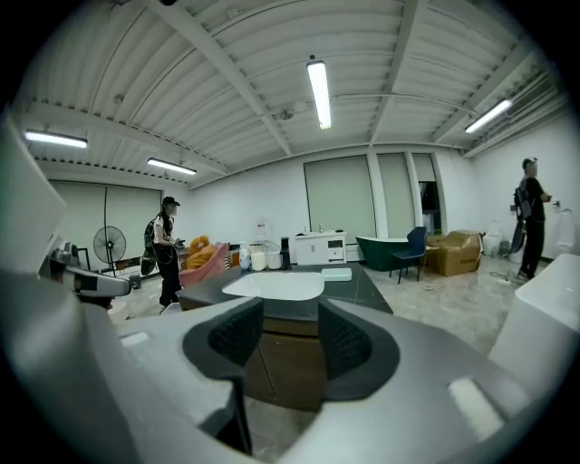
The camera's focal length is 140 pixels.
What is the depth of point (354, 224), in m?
3.085
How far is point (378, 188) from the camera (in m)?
2.789
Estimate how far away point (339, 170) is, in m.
3.121
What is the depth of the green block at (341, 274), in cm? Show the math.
Actual span ≈ 12.7 cm
Opposite edges: (321, 274), (352, 274)
Span in the image = 352 − 321 = 31 px
Depth = focal length × actual span ÷ span in the image = 140 × 12.7 ÷ 31 = 57.4 cm
